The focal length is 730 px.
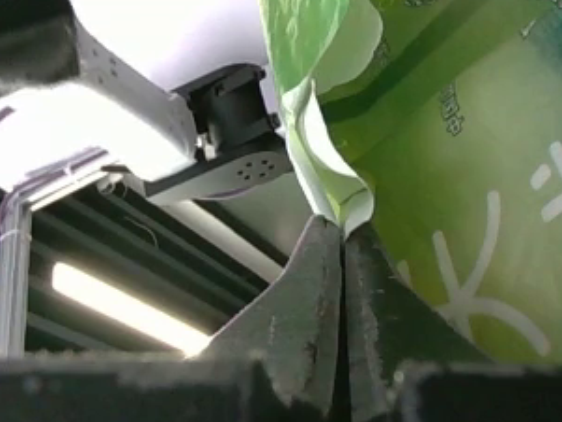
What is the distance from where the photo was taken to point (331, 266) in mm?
113

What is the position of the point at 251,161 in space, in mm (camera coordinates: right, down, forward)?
(-24, -43, 622)

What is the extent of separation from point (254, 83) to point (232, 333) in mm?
556

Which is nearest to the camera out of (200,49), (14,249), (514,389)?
(514,389)

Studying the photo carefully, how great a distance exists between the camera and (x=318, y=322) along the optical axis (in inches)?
3.57

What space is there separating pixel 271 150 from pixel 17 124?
60.1 cm

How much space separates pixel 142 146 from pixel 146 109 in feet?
0.12

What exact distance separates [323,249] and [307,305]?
2.3 centimetres

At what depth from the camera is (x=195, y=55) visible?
3.035ft

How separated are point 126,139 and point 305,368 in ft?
1.67

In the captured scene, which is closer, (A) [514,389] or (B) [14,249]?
(A) [514,389]

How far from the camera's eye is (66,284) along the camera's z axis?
2753mm

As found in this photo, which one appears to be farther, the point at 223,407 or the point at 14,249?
the point at 14,249

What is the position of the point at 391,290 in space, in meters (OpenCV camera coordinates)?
(0.015, 0.011, 0.101)

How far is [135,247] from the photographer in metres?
3.29

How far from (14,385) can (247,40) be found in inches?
35.83

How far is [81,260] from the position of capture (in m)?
2.99

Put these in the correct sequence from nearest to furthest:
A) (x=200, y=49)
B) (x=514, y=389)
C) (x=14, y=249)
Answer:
(x=514, y=389)
(x=200, y=49)
(x=14, y=249)

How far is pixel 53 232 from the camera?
9.549 ft

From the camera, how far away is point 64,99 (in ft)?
1.67

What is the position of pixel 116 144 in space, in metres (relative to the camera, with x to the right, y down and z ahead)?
(-0.125, -0.052, 0.575)

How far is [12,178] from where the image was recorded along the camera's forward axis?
1.18m
